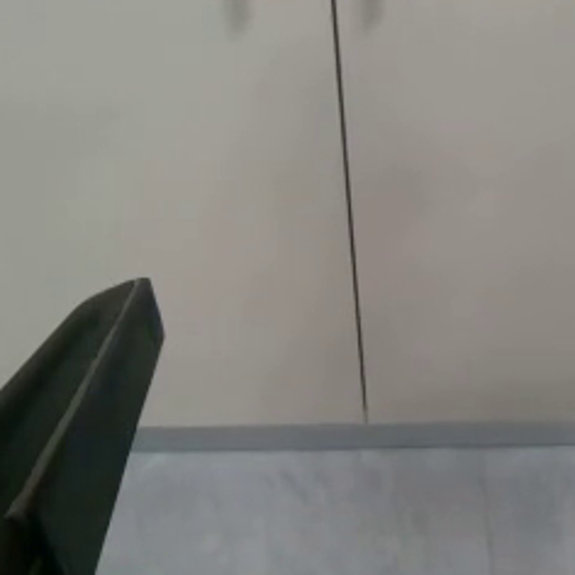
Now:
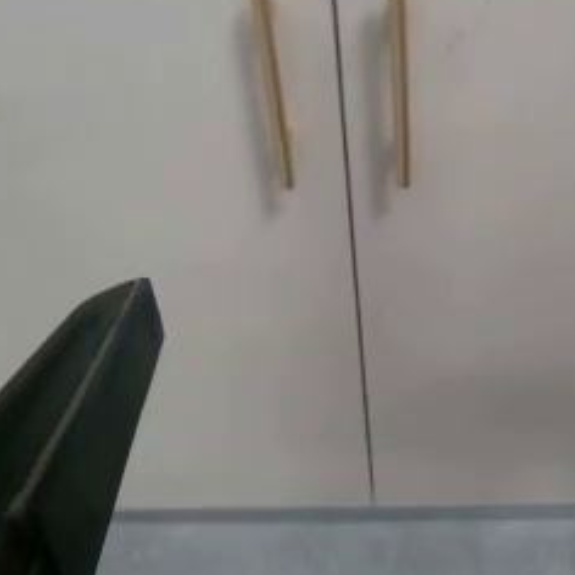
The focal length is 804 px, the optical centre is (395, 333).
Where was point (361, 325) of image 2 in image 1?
[348, 180]
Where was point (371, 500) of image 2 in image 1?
[364, 416]
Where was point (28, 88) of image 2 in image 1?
out of view
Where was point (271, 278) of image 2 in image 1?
[239, 114]
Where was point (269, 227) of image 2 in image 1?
[234, 40]
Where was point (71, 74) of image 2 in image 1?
out of view
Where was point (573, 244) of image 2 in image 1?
out of view
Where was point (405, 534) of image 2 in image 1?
[402, 463]
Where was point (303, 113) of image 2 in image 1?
out of view
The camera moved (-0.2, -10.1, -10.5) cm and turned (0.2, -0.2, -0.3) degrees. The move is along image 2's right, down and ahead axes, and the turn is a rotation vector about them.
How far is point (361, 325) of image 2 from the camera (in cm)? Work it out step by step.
Same point in image 1: (348, 180)
Lens distortion: small
Corrected for the turn = (348, 180) rotated by (-0.2, 0.2, 0.3) degrees = (352, 183)
Shift in y = 183 - 325 = -142 px
Pixels from centre = 183 - 333 = -150 px
Depth = (focal length · move down - pixels from centre · move ahead) / shift = (804 · (-10.1) - (-150) · (-10.5)) / (-142) = (-8120.4 - 1575) / (-142) = -9695.4 / (-142) = 68.3 cm
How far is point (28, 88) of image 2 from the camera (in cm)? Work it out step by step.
Same point in image 1: out of view, so can't triangulate
Depth by eye ≈ 51.8 cm
